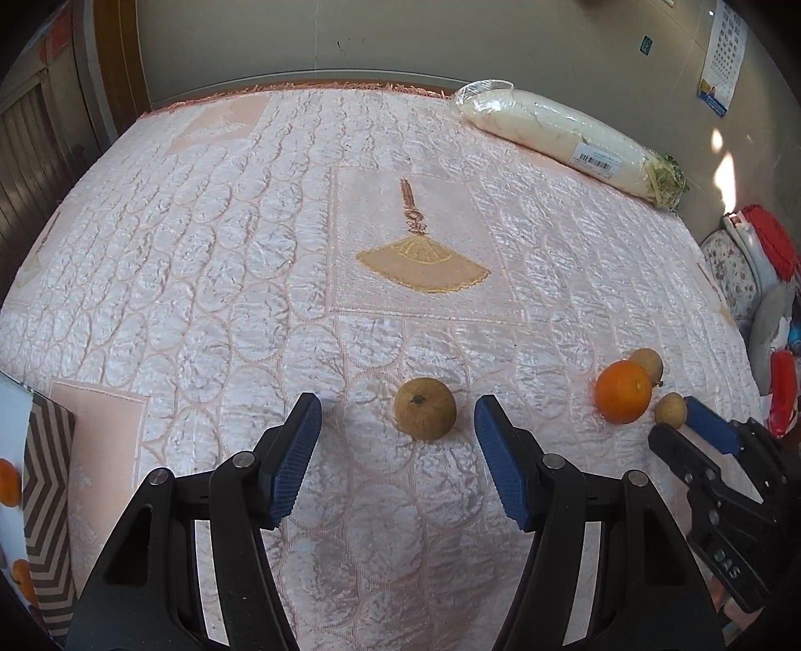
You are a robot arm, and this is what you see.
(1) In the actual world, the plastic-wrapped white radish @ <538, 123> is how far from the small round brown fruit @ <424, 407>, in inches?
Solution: Roughly 11.8 in
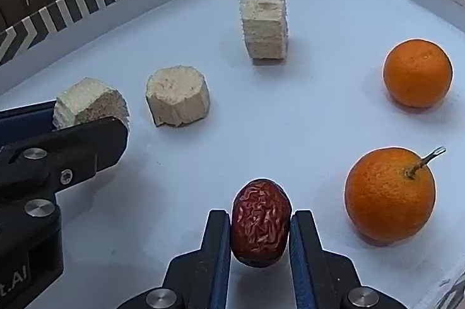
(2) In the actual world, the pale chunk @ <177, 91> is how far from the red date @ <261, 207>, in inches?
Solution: Roughly 2.8 in
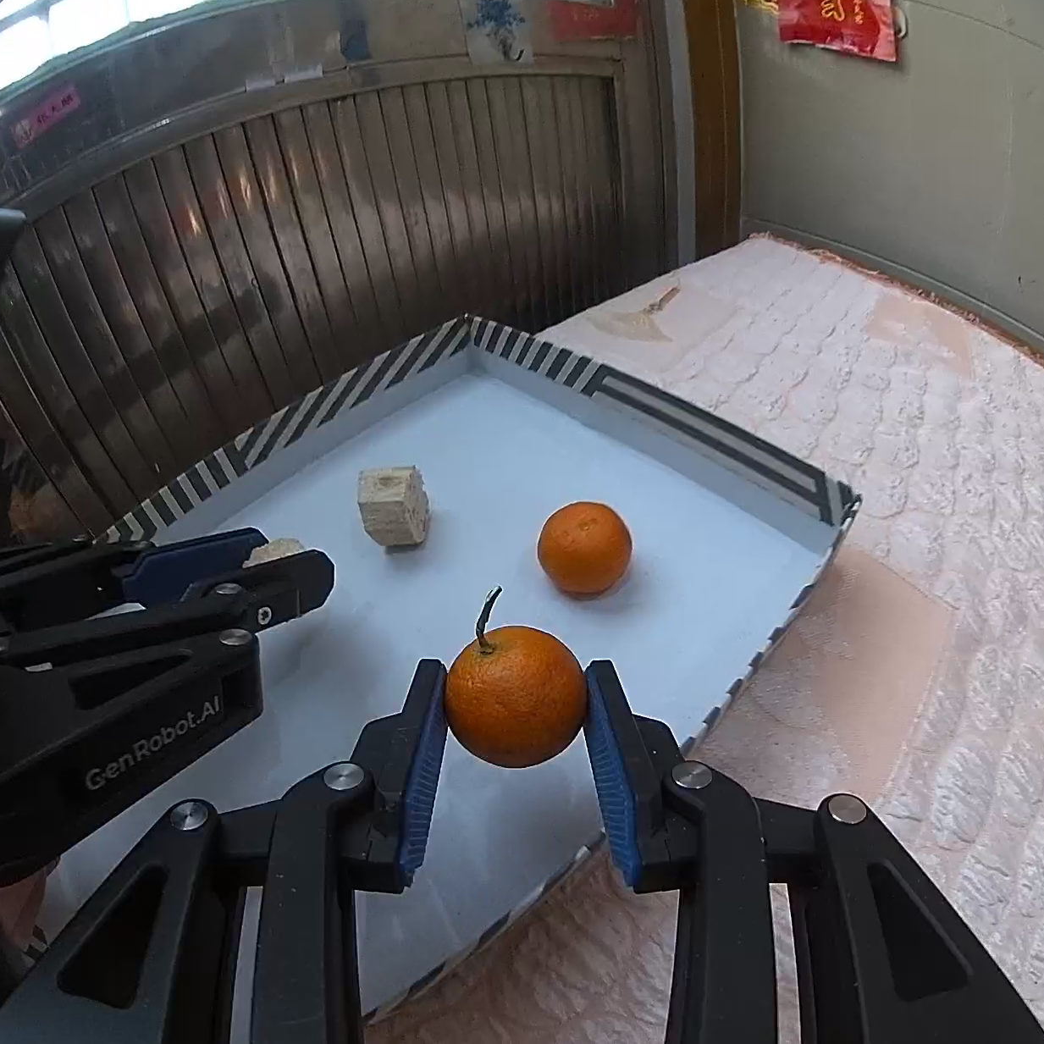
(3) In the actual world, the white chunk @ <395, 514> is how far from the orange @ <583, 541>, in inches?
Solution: Roughly 2.8 in
